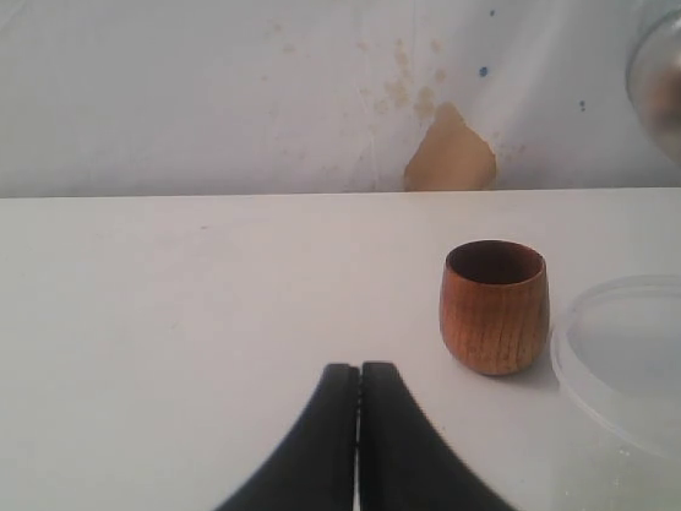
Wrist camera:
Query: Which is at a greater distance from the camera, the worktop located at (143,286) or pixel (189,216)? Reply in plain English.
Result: Pixel (189,216), it's more distant.
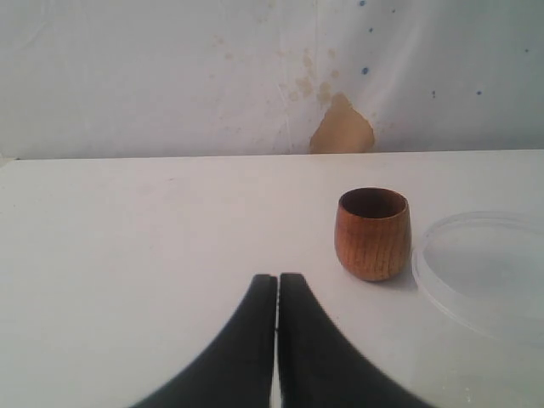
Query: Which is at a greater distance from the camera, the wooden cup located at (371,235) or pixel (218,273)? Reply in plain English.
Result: Pixel (218,273), it's more distant.
